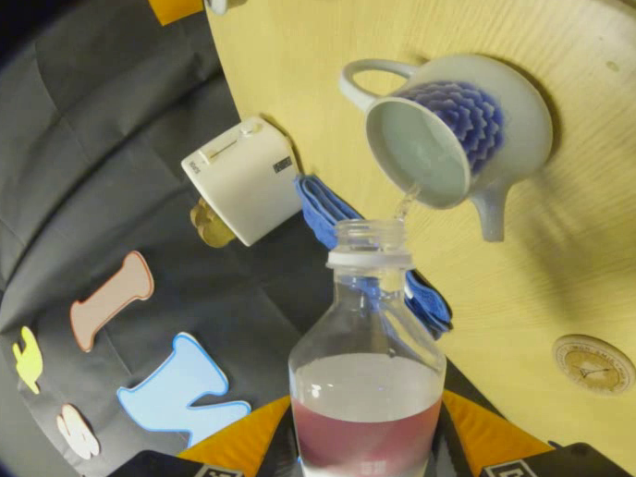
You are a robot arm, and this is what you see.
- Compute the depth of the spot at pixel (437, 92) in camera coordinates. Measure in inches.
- 3.7 in
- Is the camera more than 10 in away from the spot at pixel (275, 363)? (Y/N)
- Y
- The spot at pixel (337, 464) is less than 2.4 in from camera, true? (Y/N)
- N
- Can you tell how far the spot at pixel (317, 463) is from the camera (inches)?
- 3.3 in
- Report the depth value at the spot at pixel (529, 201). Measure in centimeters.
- 16.0 cm
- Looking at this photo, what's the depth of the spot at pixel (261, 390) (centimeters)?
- 49.2 cm
